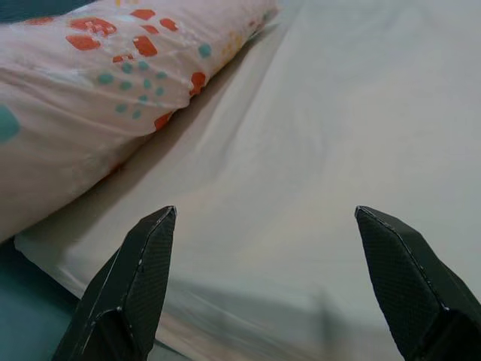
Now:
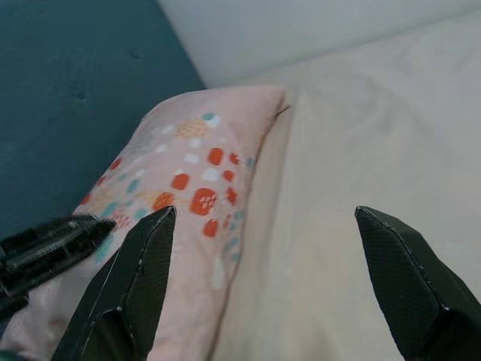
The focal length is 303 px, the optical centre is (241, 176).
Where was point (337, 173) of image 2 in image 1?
[326, 78]
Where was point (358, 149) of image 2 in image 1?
[353, 59]
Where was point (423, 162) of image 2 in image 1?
[421, 63]
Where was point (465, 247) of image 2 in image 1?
[451, 125]
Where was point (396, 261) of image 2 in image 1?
on the gripper
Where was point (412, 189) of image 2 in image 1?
[404, 84]
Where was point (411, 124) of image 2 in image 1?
[416, 36]
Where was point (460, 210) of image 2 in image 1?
[452, 97]
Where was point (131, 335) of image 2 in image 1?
on the gripper
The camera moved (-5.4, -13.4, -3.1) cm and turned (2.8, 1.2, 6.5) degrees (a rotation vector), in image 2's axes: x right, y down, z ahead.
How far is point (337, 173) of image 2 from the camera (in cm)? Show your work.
In image 1: (326, 78)
Lens distortion: small
Corrected for the turn = (326, 78) rotated by (-2.8, -1.2, -6.5) degrees = (307, 86)
Parallax in y = 86 − 173 = -87 px
Pixels from centre = 86 − 176 = -90 px
Depth = (focal length × move down − pixels from centre × move ahead) / parallax = (303 × (-13.4) − (-90) × (-3.1)) / (-87) = (-4060.2 − 279) / (-87) = -4339.2 / (-87) = 49.9 cm
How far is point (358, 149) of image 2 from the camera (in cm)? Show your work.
In image 1: (353, 59)
Lens distortion: small
Corrected for the turn = (353, 59) rotated by (-2.8, -1.2, -6.5) degrees = (331, 65)
Parallax in y = 65 − 149 = -84 px
Pixels from centre = 65 − 176 = -111 px
Depth = (focal length × move down − pixels from centre × move ahead) / parallax = (303 × (-13.4) − (-111) × (-3.1)) / (-84) = (-4060.2 − 344.1) / (-84) = -4404.3 / (-84) = 52.4 cm
